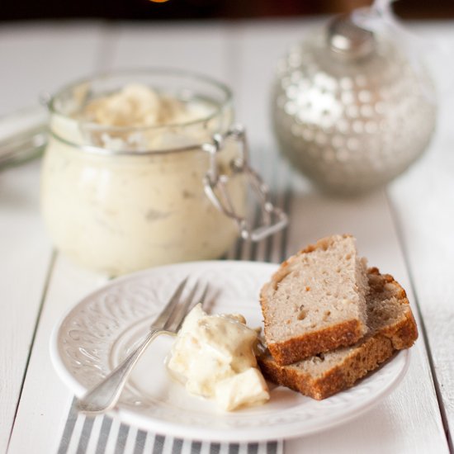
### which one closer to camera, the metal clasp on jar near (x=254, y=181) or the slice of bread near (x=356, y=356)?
slice of bread

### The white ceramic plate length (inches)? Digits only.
6.2

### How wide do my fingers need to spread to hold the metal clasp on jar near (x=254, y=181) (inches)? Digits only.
1.3

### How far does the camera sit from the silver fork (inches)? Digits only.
22.4

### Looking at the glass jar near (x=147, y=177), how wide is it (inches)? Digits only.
4.6

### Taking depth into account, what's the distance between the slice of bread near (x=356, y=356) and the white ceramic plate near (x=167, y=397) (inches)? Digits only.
3.7

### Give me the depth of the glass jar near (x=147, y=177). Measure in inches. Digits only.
27.1

